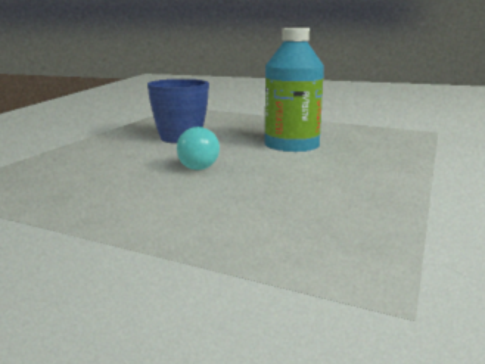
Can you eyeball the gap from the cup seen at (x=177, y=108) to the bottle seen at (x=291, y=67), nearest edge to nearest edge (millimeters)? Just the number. 70
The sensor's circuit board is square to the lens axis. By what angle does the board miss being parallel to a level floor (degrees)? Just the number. 69
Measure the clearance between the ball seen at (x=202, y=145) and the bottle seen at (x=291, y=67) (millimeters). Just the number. 83
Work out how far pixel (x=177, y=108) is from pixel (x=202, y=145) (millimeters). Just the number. 107
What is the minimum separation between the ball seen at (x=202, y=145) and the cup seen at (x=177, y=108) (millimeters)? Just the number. 67
